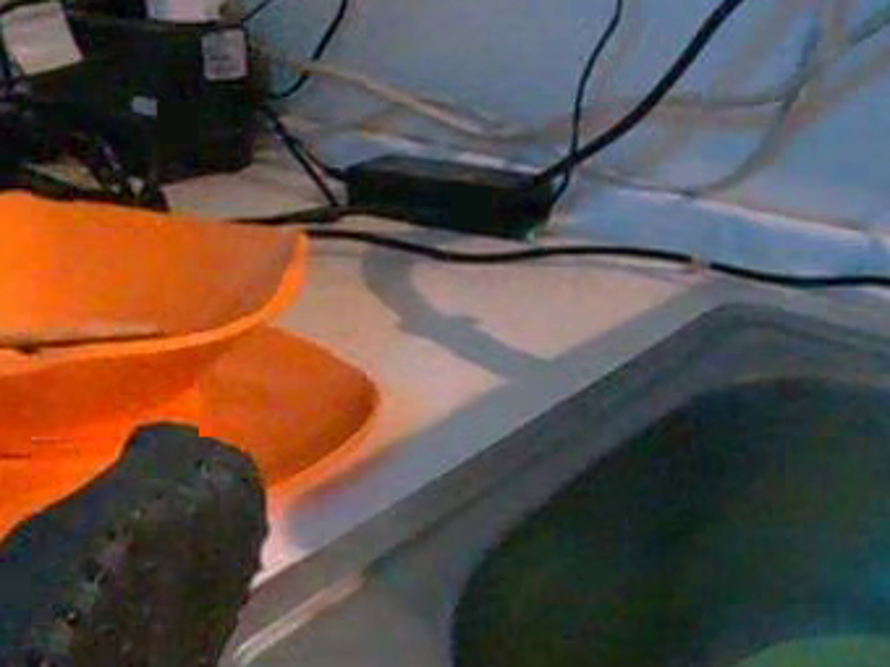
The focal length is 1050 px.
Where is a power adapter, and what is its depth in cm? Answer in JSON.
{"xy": [404, 187], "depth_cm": 66.3}
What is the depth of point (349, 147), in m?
0.748
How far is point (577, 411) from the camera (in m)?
0.442
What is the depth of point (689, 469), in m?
0.469
